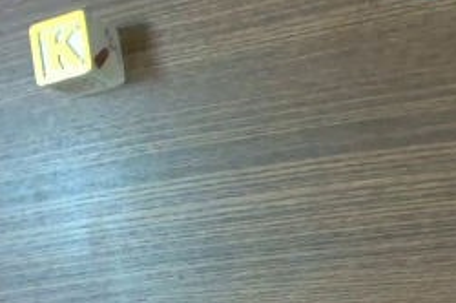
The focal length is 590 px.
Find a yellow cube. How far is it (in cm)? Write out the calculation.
Location: (77, 57)
Opposite edges: (32, 58), (119, 46)
Size in the image = sqrt((119 - 32)^2 + (58 - 46)^2) = 88 px
Real size ≈ 4.0 cm
Depth = focal length * real size / size in the image = 590 * 4.0 / 88 = 26.8 cm
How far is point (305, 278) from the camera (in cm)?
26.3
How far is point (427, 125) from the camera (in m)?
0.25
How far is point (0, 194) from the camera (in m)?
0.31
